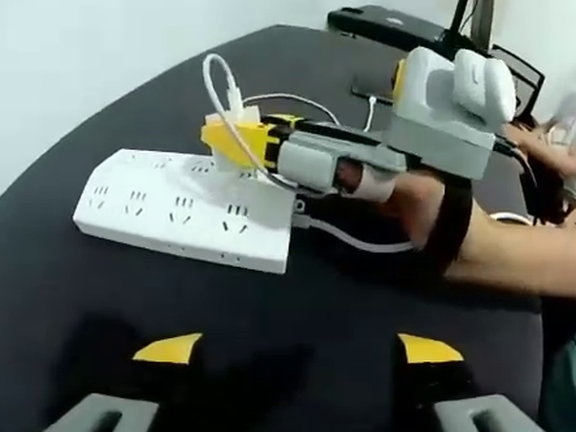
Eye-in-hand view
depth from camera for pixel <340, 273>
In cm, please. The depth at pixel <340, 273> is 21.5 centimeters.
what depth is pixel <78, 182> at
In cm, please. The camera is separated from pixel <78, 182> by 25.9 centimeters.
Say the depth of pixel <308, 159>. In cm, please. Pixel <308, 159> is at a depth of 14.8 centimeters.
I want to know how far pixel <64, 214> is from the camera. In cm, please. The camera is separated from pixel <64, 214> by 23.0 centimeters.
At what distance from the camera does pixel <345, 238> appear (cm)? The distance between the lens and pixel <345, 238> is 23.4 centimeters.
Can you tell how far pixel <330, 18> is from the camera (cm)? The estimated depth of pixel <330, 18> from the camera is 109.3 centimeters.
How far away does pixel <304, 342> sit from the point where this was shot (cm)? The image puts pixel <304, 342> at a depth of 17.8 centimeters.
